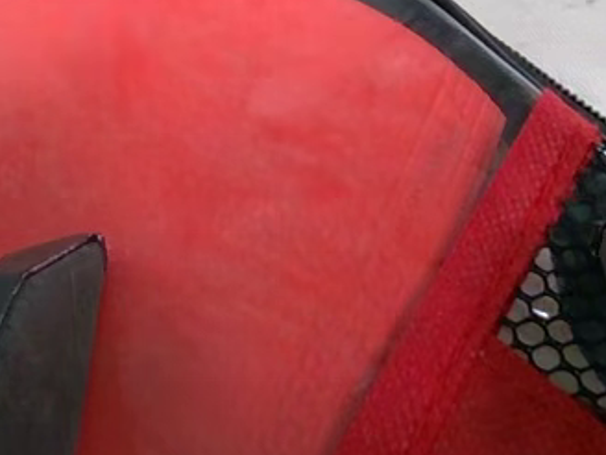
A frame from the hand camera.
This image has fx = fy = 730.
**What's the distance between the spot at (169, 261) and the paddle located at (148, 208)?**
Around 0.9 centimetres

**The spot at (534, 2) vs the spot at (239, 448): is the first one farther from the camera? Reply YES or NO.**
YES

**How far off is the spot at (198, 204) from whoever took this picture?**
Around 11.2 centimetres

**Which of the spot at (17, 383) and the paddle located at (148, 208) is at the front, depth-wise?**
The spot at (17, 383)

